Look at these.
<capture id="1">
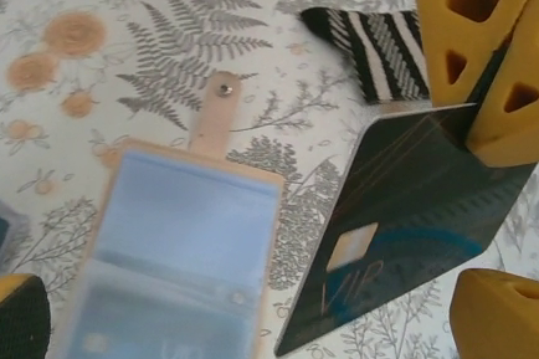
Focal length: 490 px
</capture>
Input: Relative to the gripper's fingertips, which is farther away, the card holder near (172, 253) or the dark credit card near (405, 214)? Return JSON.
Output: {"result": "card holder"}
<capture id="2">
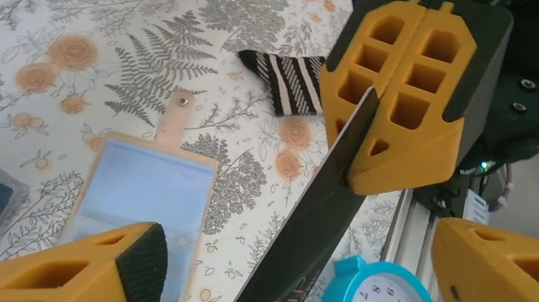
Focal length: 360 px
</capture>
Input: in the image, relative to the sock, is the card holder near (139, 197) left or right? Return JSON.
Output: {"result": "left"}
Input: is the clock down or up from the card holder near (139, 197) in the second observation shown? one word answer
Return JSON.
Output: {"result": "down"}
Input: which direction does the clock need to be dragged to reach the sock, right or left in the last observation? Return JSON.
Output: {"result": "left"}
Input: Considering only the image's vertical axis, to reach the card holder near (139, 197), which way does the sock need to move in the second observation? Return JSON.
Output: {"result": "down"}
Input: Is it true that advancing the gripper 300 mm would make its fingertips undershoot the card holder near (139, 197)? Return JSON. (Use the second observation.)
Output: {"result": false}
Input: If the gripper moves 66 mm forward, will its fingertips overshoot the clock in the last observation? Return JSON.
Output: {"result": false}
